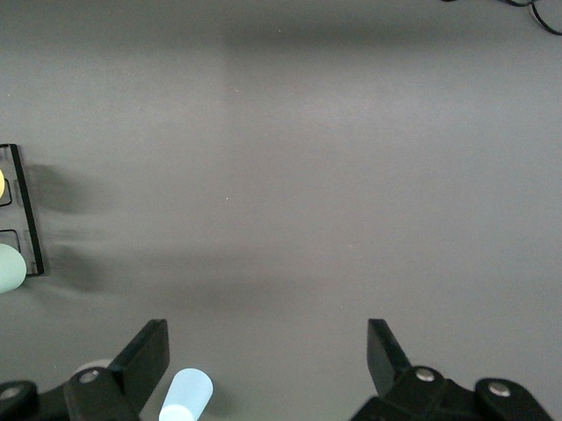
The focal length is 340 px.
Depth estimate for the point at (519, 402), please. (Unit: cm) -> 9.0 cm
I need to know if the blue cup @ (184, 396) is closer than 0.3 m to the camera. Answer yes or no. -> no
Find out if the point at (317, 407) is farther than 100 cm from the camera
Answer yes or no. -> no
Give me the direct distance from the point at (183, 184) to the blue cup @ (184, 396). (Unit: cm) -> 34.8 cm
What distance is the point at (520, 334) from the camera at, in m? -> 0.578 m
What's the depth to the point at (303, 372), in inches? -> 23.9 in
